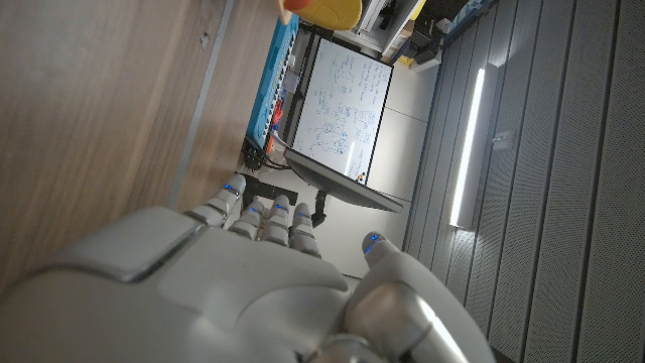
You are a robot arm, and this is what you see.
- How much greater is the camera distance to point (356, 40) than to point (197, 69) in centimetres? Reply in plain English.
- Looks like 199cm.
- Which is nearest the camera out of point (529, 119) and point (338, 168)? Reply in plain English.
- I'd say point (529, 119).
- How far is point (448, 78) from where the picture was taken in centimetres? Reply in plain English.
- I'd say 230cm.
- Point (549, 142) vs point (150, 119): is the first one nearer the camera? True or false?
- false
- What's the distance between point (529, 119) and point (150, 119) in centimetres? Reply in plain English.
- My estimate is 196cm.
